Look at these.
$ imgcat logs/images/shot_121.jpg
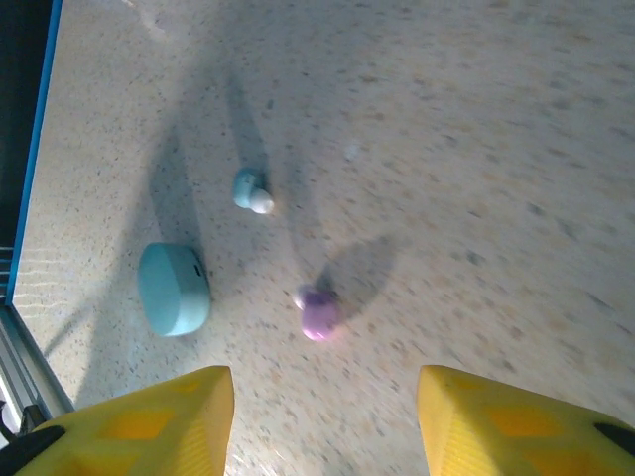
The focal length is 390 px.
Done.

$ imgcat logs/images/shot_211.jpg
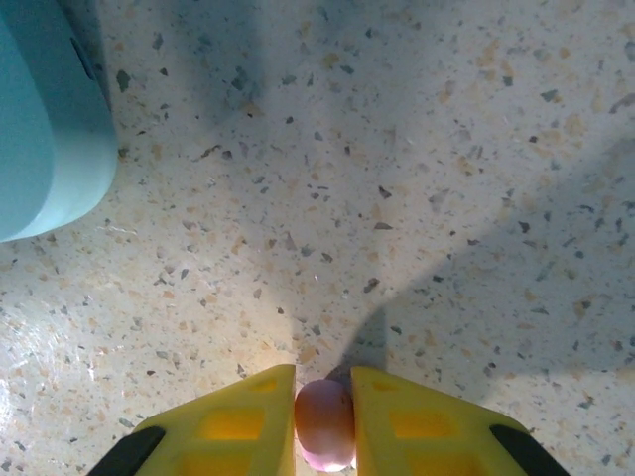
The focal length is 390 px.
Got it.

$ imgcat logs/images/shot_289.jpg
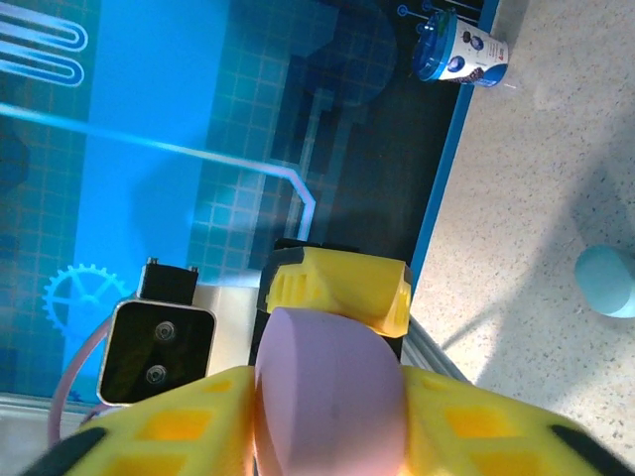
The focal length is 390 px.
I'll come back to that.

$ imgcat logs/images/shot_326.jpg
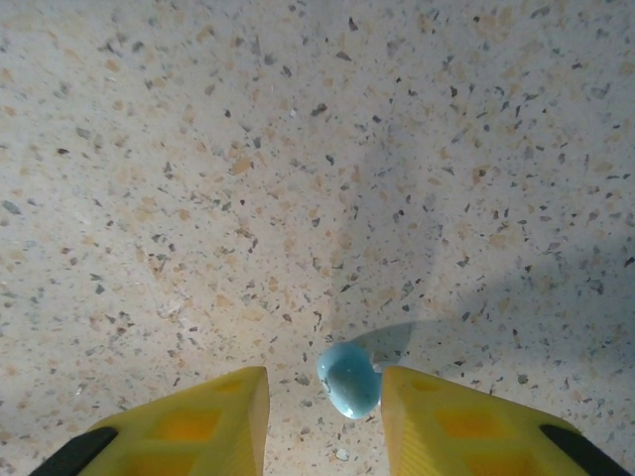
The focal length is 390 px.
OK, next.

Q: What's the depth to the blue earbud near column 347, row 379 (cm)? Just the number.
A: 11
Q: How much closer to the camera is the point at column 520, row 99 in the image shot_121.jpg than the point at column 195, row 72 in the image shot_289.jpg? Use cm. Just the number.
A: 50
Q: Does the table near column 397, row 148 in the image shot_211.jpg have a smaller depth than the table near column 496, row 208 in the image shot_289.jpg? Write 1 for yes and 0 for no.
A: 1
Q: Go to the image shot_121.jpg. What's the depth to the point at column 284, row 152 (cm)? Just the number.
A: 20
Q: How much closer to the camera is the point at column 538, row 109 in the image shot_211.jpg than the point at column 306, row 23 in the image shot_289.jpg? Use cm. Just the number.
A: 56
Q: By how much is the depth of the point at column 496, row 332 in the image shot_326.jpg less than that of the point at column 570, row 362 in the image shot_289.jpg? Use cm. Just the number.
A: 22
